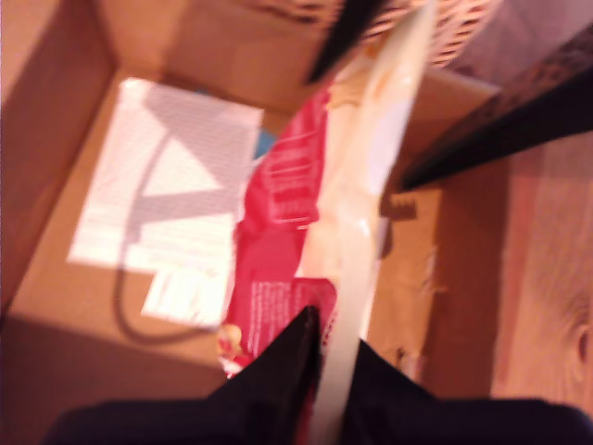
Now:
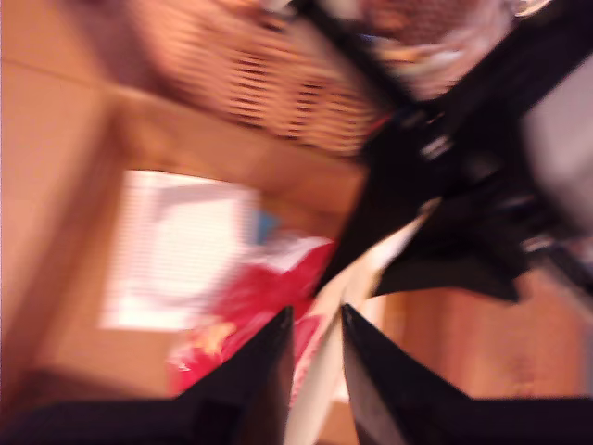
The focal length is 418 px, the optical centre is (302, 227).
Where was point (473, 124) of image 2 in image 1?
out of view
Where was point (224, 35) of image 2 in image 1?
out of view
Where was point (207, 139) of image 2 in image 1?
[200, 33]
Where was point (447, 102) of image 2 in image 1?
moved
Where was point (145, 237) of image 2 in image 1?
[137, 160]
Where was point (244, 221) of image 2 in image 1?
[251, 140]
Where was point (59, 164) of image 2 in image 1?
[17, 54]
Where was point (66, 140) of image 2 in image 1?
[24, 26]
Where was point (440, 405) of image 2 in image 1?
on the gripper
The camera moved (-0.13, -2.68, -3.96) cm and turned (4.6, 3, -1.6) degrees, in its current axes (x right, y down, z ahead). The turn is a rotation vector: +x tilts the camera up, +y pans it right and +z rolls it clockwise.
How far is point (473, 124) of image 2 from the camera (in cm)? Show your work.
Same point in image 1: out of view, so can't triangulate
Depth ≈ 13.2 cm
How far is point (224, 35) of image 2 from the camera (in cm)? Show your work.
Same point in image 1: out of view, so can't triangulate
Depth ≈ 19.6 cm
